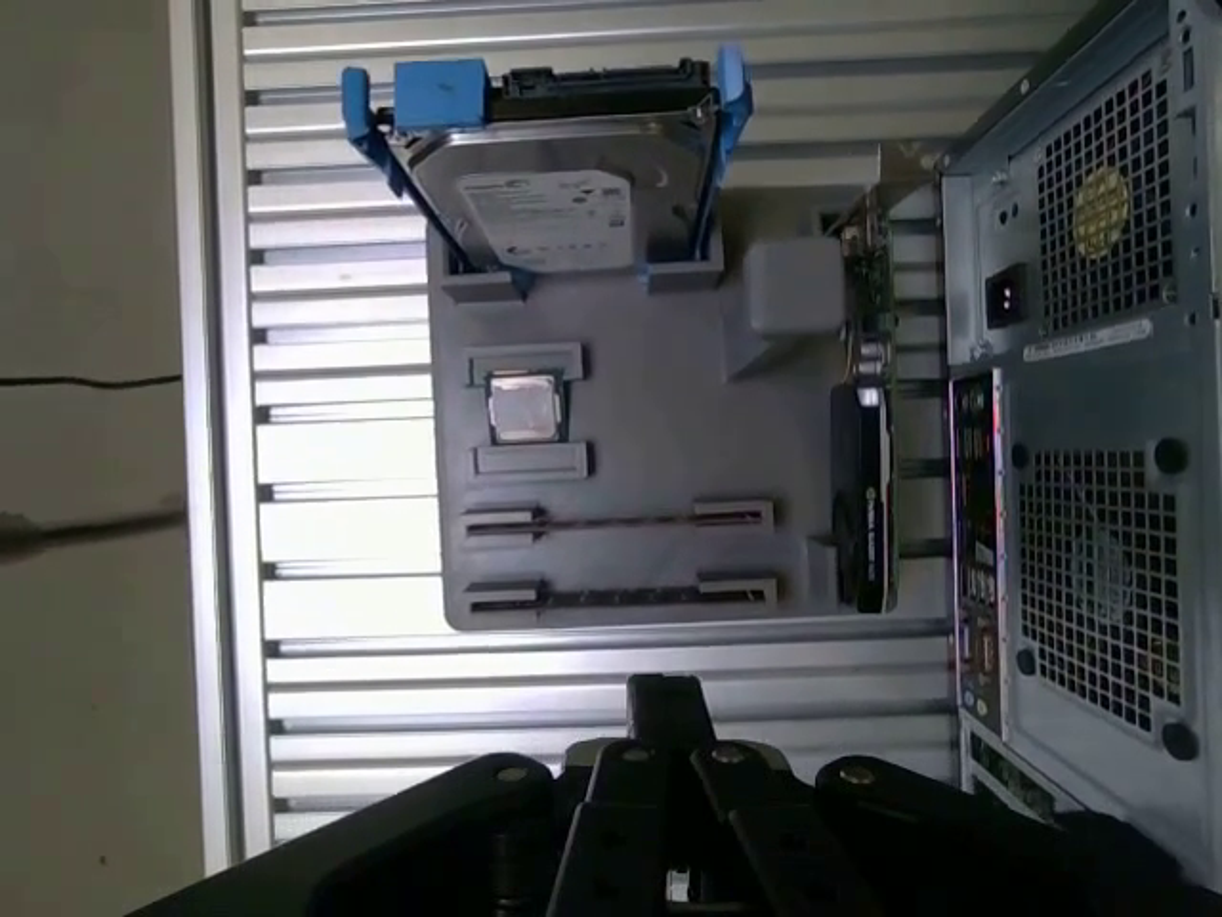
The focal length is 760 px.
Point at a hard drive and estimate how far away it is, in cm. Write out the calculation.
Position in the image: (541, 170)
Endpoints: (384, 171), (727, 157)
Span in pixels = sqrt((727 - 384)^2 + (171 - 157)^2) = 343 px
True span ≈ 11.0 cm
Distance from the camera = focal length * true span / span in pixels = 760 * 11.0 / 343 = 24.4 cm
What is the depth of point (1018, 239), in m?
0.317
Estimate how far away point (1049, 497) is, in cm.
27.9
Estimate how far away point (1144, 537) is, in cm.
22.6
